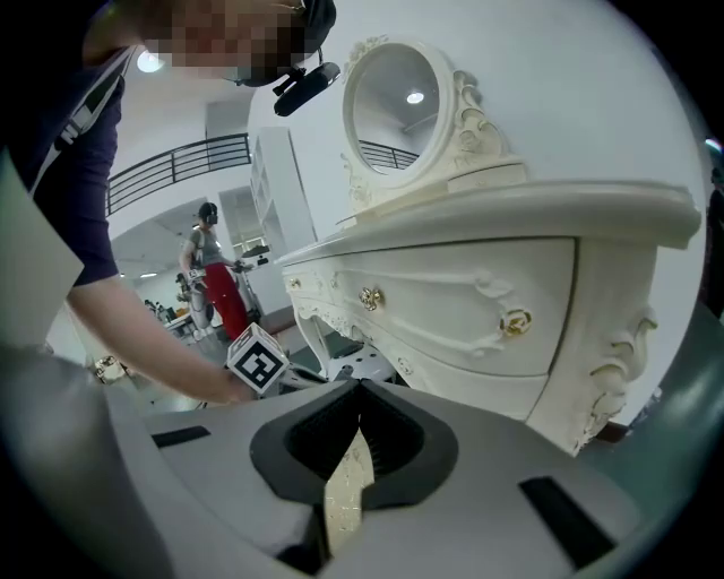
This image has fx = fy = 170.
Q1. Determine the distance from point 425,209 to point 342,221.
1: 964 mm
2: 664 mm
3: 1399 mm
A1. 2

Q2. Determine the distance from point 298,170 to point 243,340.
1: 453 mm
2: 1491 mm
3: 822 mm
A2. 2

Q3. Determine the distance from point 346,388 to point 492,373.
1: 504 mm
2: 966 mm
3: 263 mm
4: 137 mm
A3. 4

